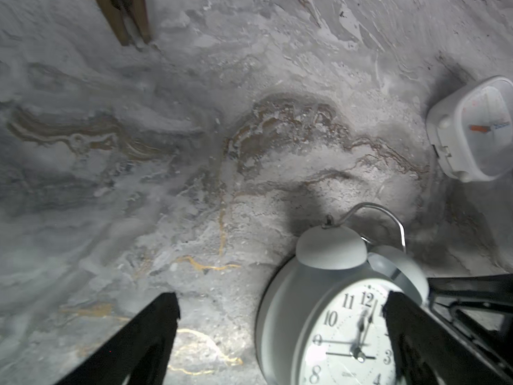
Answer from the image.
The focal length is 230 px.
jaws-to-white timer located at (478, 130) translation (cm; positive means left and down and forward) = (-20.2, -1.9, 17.2)
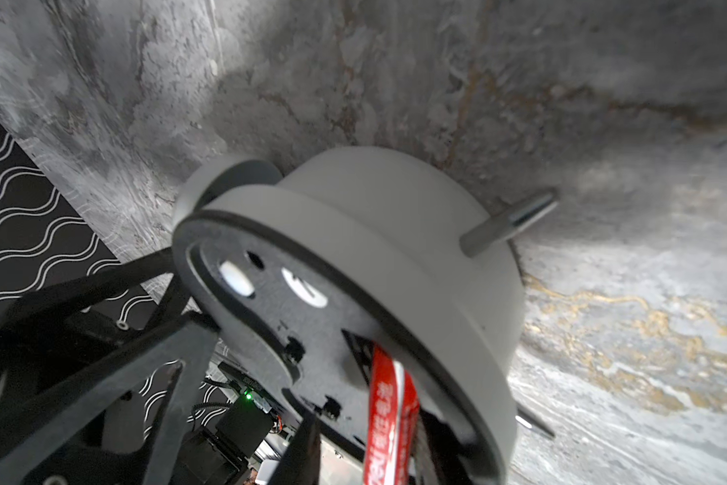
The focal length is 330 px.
jaws-to-red battery translation (cm; count left and down and forward as positive) = (-0.4, -1.5, -1.0)
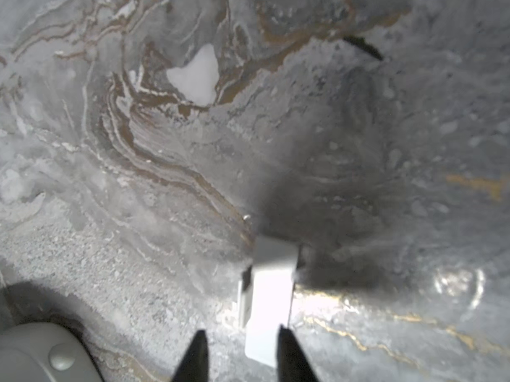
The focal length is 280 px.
jaws-to-small white cover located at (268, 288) translation (cm; positive means left and down and forward) = (-0.9, -0.1, 2.4)
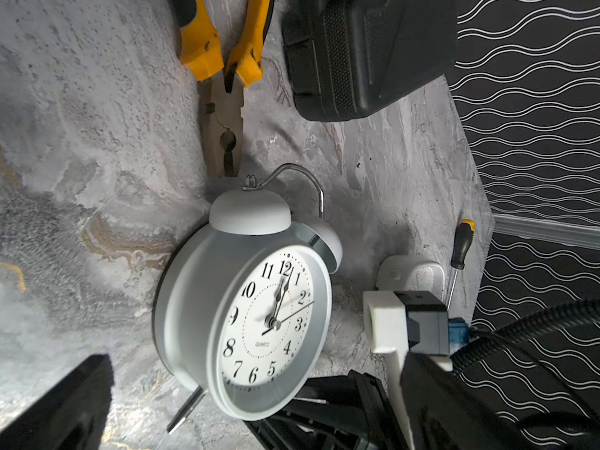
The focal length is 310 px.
jaws-to-black case located at (364, 24) translation (cm; count left and down and forward as positive) = (-6.6, -9.3, 15.5)
